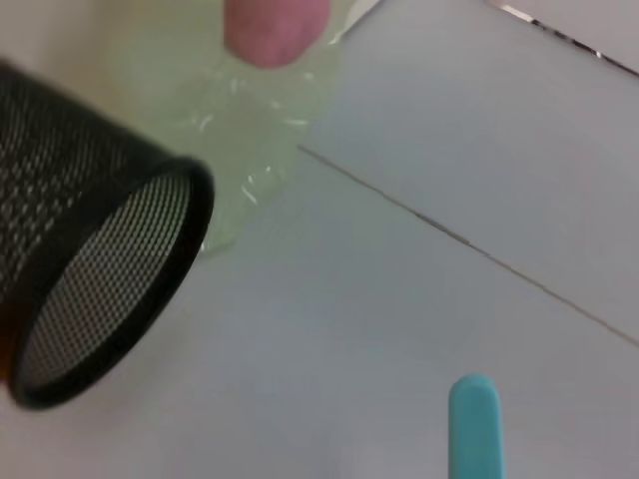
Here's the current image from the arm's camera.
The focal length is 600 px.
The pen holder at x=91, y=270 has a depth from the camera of 20.0 centimeters.
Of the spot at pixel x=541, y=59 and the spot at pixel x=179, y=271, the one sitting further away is the spot at pixel x=541, y=59.
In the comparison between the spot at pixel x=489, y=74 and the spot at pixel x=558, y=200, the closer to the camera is the spot at pixel x=558, y=200.
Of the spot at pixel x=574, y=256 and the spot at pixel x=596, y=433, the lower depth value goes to the spot at pixel x=596, y=433.
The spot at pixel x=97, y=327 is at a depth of 19.9 centimeters.
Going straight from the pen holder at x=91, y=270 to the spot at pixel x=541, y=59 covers 61.0 centimeters.
